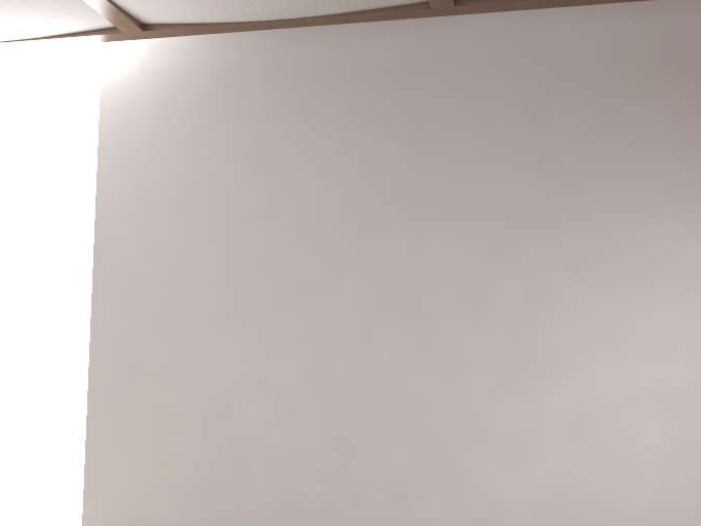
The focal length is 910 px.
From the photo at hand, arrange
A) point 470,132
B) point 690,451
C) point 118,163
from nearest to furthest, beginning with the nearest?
point 690,451 < point 470,132 < point 118,163

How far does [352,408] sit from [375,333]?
0.35 metres

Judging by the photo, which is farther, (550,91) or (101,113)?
(101,113)

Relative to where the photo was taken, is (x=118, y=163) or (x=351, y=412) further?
(x=118, y=163)

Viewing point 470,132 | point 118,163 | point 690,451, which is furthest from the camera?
point 118,163

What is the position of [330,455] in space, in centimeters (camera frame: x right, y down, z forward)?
(-9, 86, 412)

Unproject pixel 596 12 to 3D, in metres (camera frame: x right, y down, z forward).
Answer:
(1.10, -1.12, 4.10)

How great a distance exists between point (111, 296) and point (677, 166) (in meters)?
2.66

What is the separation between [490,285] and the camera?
407 centimetres

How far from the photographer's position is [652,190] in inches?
157

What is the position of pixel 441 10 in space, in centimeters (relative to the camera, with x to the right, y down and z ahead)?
(39, -107, 385)

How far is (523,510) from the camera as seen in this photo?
13.0ft

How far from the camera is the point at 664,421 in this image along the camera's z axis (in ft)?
12.8

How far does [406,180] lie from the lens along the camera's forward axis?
4.18 meters

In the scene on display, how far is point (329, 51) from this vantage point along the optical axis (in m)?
4.30

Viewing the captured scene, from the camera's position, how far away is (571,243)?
13.2 feet

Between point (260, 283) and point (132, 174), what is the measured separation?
0.86 meters

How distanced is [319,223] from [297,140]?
16.4 inches

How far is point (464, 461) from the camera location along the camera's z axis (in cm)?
401

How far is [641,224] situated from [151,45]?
247 centimetres

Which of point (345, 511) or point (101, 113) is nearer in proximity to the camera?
point (345, 511)

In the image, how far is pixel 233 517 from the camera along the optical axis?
4169 millimetres

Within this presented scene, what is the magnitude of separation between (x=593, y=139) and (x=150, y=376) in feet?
7.56
